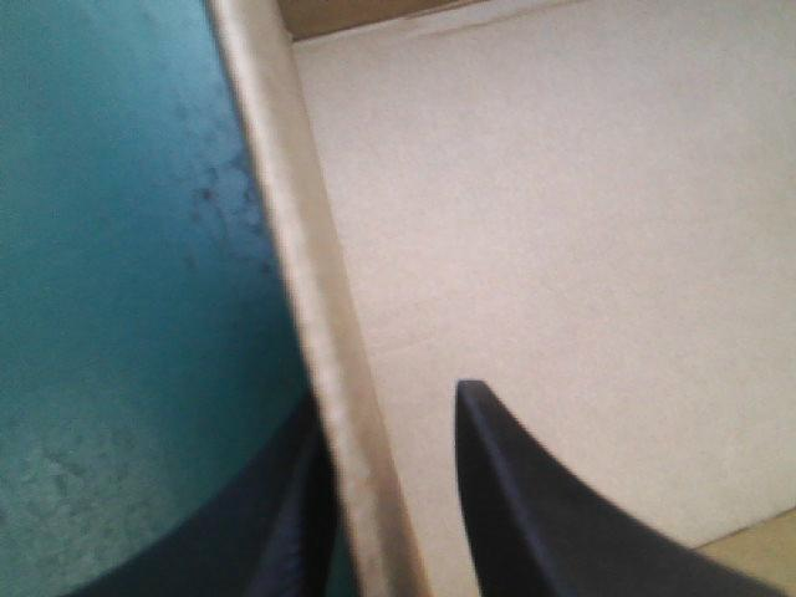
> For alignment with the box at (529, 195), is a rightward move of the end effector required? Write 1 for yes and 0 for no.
1
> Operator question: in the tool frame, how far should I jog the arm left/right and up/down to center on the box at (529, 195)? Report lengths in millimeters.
Shift 36 mm to the right and 31 mm up.
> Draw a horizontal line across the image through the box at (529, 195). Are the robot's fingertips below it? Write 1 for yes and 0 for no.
1.
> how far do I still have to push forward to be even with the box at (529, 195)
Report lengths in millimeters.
Around 64 mm to go.
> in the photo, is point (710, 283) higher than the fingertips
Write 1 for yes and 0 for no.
1.
